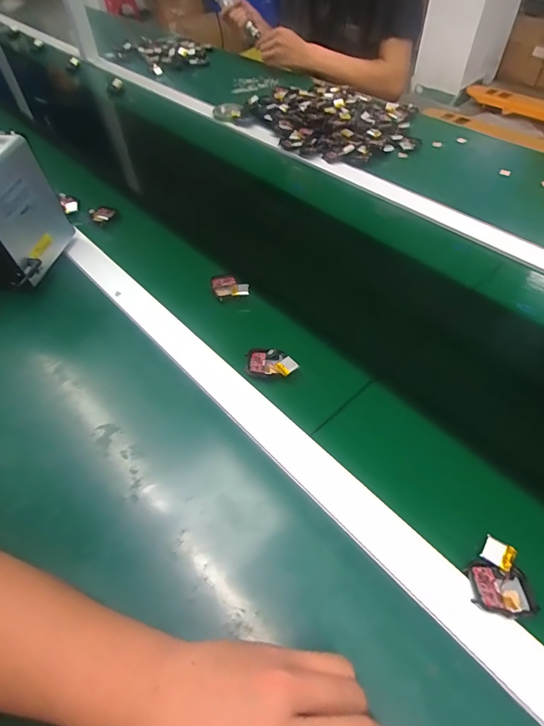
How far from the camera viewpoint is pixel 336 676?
236 millimetres

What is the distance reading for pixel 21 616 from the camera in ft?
0.847

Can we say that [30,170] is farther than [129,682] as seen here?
Yes

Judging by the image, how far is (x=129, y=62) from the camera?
1.110m

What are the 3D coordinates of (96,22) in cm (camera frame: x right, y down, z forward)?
(-56.2, -108.8, 128.4)

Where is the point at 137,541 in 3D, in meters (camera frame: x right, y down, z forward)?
(-0.115, 0.152, 0.342)

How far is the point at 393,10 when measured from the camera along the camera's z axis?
88.6 cm

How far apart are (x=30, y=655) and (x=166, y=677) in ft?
0.294

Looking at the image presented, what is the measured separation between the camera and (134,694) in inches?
9.22

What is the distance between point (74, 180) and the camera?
73.1cm

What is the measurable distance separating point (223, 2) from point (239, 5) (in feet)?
0.151

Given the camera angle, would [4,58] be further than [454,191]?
Yes

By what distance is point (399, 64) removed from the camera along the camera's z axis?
95.5 cm

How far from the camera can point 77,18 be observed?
101.2 cm

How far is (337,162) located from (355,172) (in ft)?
0.153

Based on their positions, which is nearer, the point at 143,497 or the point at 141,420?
the point at 143,497

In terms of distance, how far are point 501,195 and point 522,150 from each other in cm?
15.8

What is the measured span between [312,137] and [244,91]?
1.160 ft

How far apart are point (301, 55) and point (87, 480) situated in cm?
105.3

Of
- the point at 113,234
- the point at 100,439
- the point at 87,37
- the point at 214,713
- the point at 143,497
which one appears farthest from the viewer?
the point at 87,37

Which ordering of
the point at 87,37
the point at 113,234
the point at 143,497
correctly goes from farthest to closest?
the point at 87,37 > the point at 113,234 > the point at 143,497

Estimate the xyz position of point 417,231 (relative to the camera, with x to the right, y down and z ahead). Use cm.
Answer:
(21.8, -19.6, 60.1)

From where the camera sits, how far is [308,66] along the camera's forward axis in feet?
3.182
